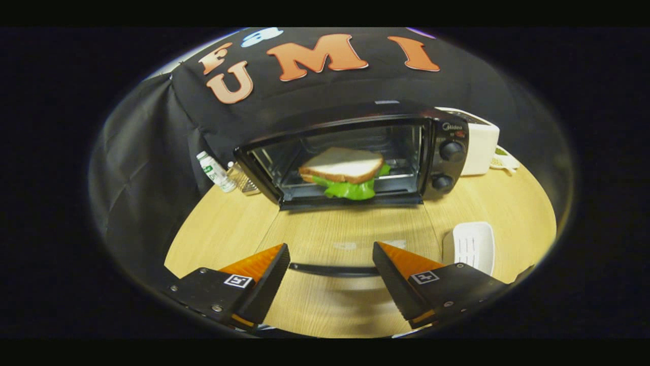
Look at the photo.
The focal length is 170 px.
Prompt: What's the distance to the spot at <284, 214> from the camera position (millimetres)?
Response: around 364 millimetres

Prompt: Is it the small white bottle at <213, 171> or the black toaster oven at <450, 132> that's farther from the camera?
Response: the small white bottle

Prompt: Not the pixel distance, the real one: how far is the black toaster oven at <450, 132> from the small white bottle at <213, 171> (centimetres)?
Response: around 61.6 centimetres

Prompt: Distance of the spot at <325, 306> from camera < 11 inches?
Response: yes

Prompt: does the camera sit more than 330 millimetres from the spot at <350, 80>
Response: yes

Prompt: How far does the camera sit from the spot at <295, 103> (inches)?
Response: around 25.3 inches

